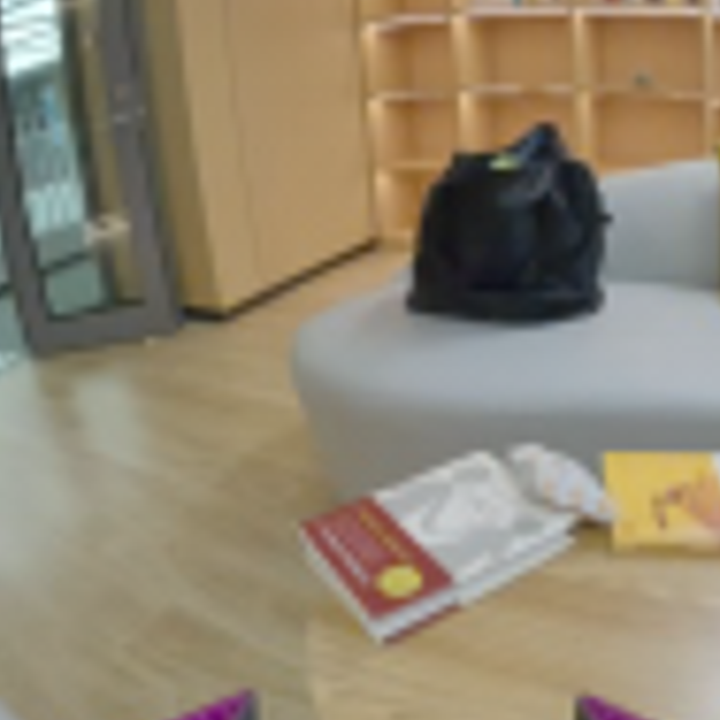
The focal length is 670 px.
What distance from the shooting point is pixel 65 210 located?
96.10 inches

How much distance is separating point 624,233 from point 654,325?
362mm

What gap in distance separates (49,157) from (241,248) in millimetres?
871

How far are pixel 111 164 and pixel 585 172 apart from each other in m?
1.783

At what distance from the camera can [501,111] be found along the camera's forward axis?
9.672 feet

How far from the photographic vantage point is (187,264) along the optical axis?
99.27 inches

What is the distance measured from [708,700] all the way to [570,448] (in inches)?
24.03

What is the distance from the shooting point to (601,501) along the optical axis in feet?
1.965

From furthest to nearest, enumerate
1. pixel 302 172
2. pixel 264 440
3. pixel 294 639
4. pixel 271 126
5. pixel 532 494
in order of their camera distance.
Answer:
pixel 302 172, pixel 271 126, pixel 264 440, pixel 294 639, pixel 532 494

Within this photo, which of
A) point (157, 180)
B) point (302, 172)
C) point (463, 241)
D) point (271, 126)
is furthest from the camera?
point (302, 172)

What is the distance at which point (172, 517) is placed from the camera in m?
1.471

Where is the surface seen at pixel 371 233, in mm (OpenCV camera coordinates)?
(49, -624, 3255)

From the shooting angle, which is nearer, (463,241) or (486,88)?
(463,241)

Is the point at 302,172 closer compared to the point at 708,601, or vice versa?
the point at 708,601

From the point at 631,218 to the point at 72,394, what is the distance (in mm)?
1814

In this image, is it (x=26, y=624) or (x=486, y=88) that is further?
(x=486, y=88)

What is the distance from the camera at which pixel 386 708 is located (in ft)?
1.473

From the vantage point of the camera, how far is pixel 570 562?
567 mm

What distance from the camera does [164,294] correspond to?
247.3cm

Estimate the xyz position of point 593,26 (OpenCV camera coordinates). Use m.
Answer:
(0.964, -1.491, 2.538)

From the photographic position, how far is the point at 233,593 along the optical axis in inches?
48.26

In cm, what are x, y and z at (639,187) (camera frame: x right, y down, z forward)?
(64.4, -42.5, 145.2)

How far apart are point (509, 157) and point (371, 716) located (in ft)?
3.329
